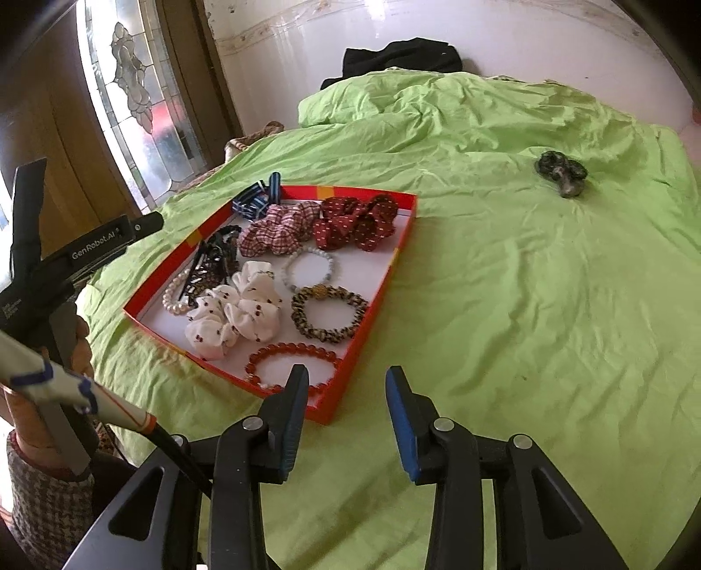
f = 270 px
**Is pixel (468, 204) less than 20 inches out from the lens?
1) No
2) Yes**
2)

**closer to camera: pixel (216, 390) or pixel (149, 315)?
1) pixel (216, 390)
2) pixel (149, 315)**
1)

**How far into the scene is pixel (149, 392), counting from the camera?
1) 7 inches
2) 24 inches
3) 13 inches
4) 4 inches**
1)

**Which sits in front relative to the camera, pixel (406, 197) or pixel (467, 282)?
1) pixel (406, 197)
2) pixel (467, 282)**
2)

**If I'm looking through this camera, how far away is pixel (135, 292)?
1) 4 inches
2) 2 inches
3) 10 inches**
3)

**What is the Euclidean distance between pixel (149, 315) and pixel (149, 392)?
1) 4 inches
2) 6 inches**
1)

